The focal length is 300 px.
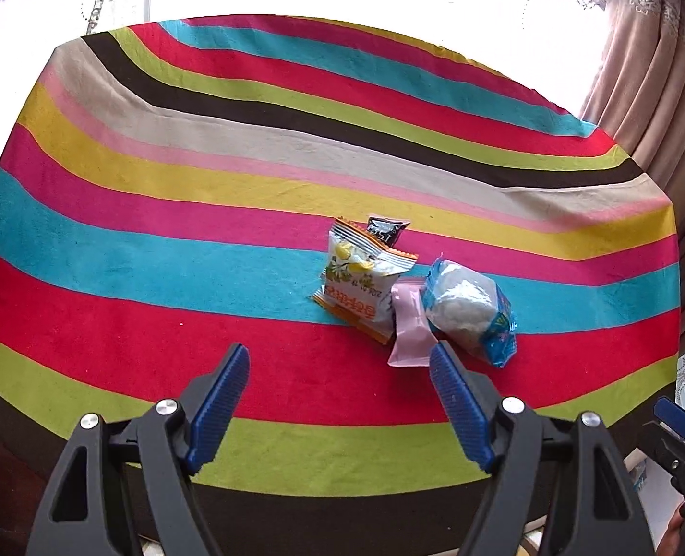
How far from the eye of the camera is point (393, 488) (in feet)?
0.446

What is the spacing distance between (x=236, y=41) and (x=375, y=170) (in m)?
0.316

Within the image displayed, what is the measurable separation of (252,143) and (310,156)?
6.6cm

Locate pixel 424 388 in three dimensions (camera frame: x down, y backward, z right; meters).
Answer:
(0.072, -0.179, 0.054)

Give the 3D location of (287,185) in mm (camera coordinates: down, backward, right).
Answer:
(-90, -274, -53)

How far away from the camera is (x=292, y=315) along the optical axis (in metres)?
0.196

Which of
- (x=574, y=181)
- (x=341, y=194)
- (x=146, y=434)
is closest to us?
(x=146, y=434)

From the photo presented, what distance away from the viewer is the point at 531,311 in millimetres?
240

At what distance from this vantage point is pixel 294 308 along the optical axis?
20.0 cm

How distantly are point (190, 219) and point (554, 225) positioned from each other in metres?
0.447

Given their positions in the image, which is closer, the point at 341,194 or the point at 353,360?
the point at 353,360

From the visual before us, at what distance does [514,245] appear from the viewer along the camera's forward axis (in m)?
0.299

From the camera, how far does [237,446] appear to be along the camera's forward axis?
13.7 centimetres

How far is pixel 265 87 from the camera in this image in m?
0.327

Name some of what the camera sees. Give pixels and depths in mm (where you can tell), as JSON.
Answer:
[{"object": "clear-and-blue bag", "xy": [469, 309]}, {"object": "orange-white packet", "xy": [361, 282], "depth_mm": 174}, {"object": "pink sachet", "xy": [409, 330], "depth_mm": 168}]

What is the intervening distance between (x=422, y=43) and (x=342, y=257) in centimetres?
47.1

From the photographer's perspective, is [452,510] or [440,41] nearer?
[452,510]

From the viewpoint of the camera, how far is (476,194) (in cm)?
34.8
